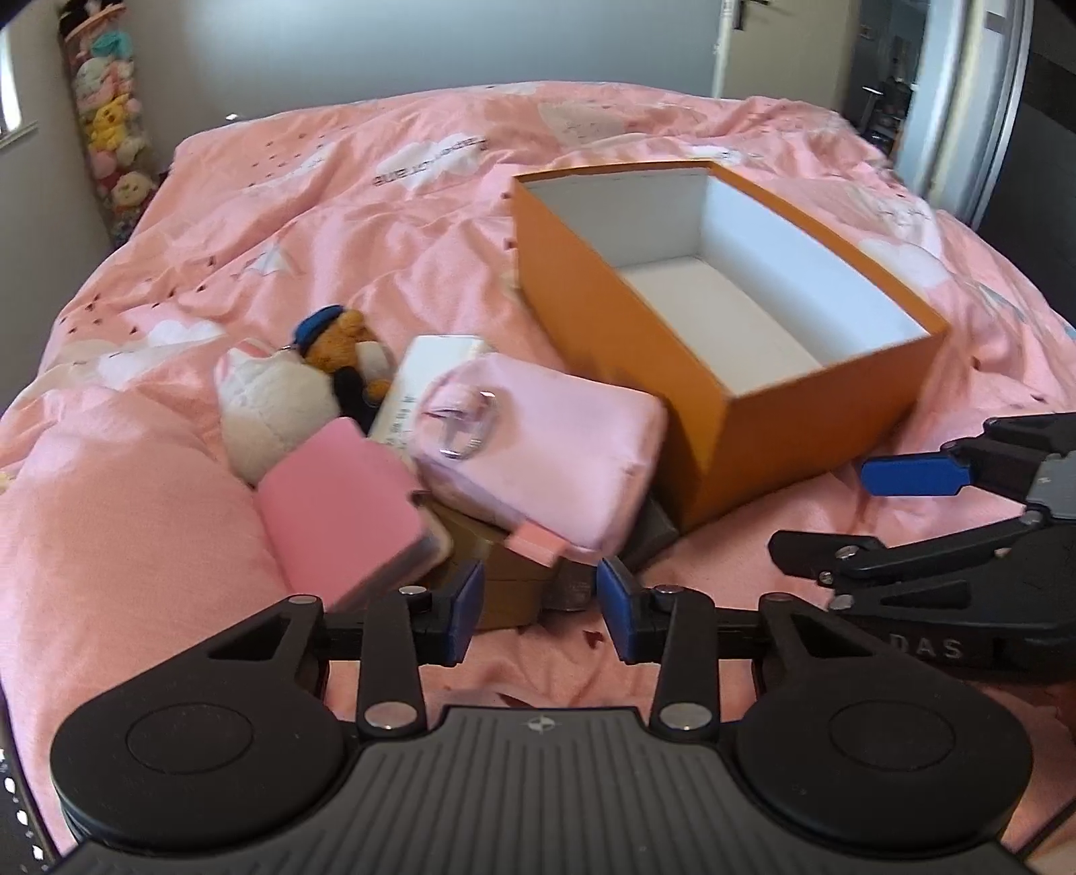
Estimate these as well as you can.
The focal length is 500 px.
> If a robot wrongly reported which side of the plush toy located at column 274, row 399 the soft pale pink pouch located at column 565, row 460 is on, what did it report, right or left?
left
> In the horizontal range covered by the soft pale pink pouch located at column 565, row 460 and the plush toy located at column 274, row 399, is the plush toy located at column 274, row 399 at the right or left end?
left
